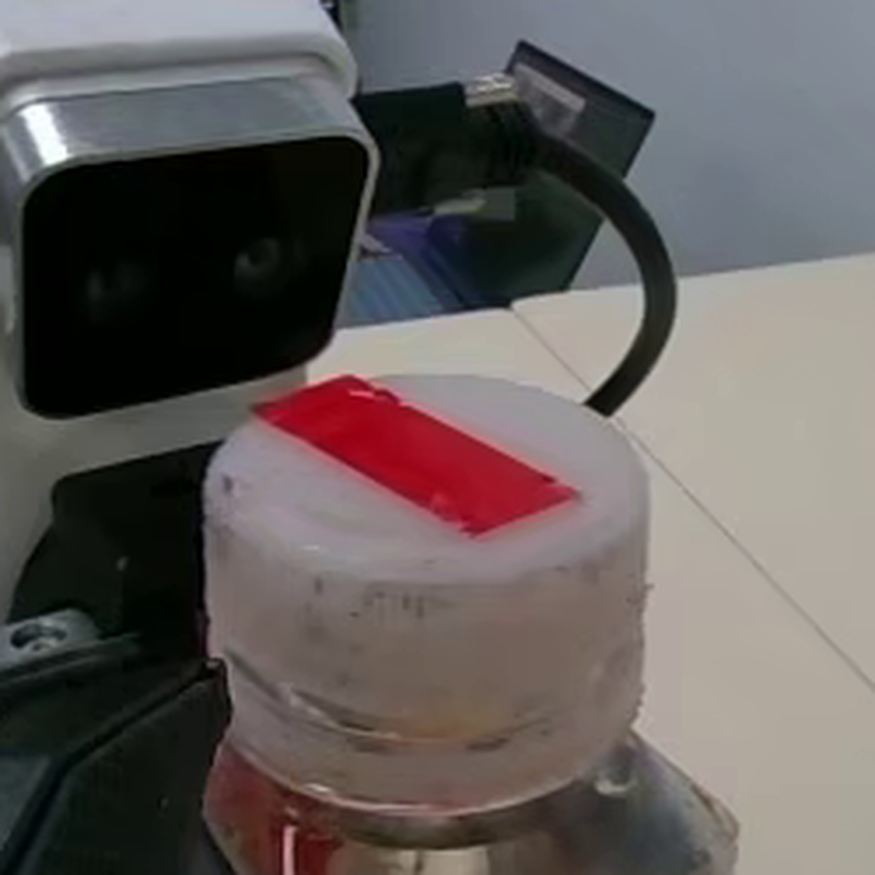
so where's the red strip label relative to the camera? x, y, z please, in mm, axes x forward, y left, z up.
(127, 8, 9)
